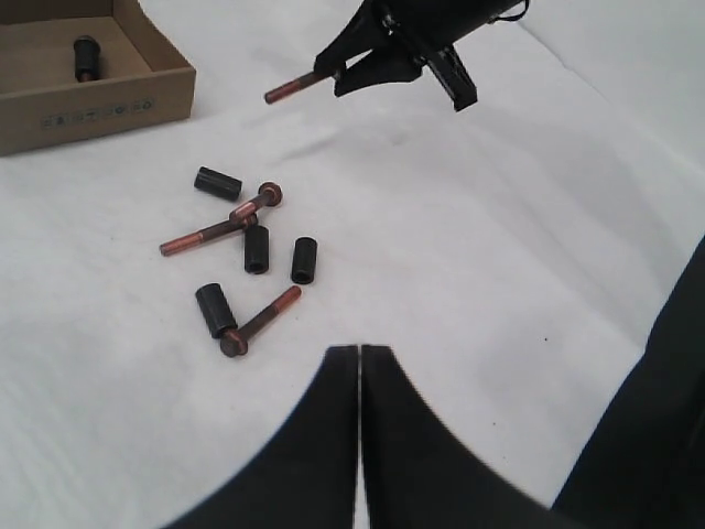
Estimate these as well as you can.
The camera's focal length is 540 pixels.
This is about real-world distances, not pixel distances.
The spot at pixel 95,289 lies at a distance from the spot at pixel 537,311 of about 14.3 inches.
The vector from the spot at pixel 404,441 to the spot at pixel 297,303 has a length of 13.4 inches.
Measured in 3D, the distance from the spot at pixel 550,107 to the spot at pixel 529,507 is 28.7 inches.
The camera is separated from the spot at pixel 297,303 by 16.3 inches.
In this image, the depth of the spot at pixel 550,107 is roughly 28.4 inches.
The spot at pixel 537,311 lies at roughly 19.4 inches from the camera.
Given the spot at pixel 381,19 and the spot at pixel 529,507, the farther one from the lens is the spot at pixel 381,19.
